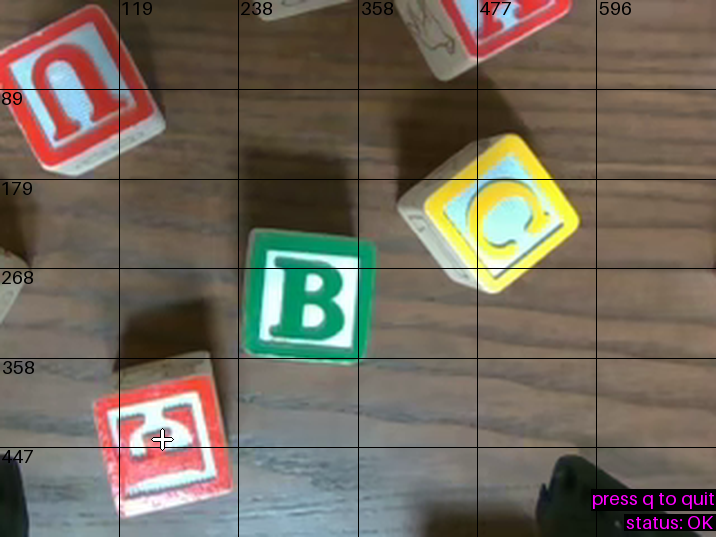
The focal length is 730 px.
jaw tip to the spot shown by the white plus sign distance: 3.4 in
